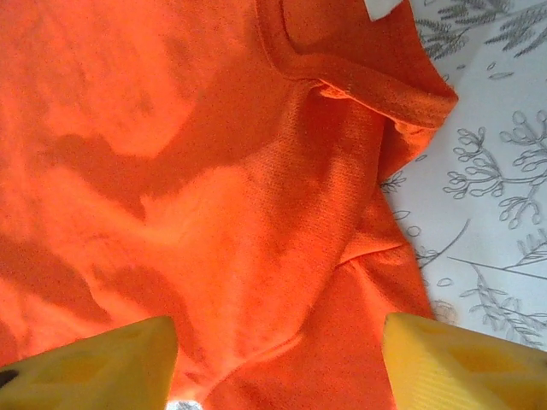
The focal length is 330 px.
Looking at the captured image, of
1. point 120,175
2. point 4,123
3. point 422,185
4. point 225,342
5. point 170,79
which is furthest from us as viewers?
point 4,123

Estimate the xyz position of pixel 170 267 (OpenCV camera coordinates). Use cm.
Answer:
(-7.4, 4.4, 23.3)

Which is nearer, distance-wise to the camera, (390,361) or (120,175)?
(390,361)

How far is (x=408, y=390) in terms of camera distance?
7.9 cm

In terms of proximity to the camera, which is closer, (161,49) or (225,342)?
(225,342)

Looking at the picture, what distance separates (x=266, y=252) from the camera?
17.2cm

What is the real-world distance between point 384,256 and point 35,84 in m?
0.30

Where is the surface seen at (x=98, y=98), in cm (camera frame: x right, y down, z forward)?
(-13.3, -7.9, 24.7)

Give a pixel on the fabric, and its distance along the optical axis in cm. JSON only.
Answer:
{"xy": [172, 171], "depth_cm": 21.6}

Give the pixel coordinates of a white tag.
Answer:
(380, 8)

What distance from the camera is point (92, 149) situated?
0.25m

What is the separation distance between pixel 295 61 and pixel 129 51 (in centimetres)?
13.1

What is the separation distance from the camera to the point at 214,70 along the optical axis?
8.06 inches

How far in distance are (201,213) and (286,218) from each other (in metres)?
0.06

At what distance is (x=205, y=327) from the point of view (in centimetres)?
21.1

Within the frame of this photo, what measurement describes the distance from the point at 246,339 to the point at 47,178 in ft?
0.72

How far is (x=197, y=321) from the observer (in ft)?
0.71

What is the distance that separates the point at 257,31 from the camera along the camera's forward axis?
0.619ft

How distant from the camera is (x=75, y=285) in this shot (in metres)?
0.28
